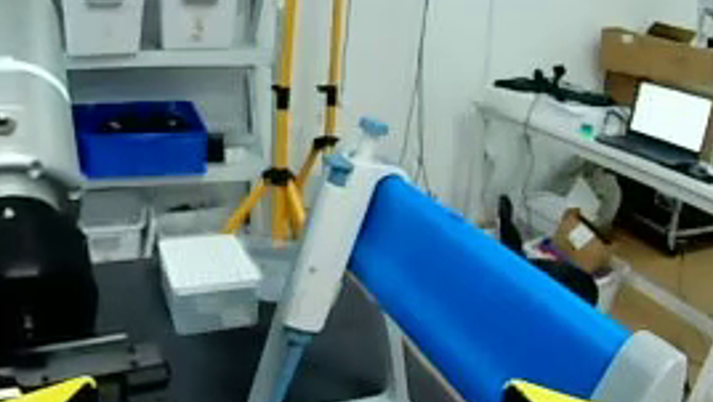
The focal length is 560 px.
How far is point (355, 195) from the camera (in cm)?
34.2
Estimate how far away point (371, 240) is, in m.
0.347
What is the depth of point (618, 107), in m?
2.089
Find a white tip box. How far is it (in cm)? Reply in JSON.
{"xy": [214, 275], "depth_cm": 64.0}
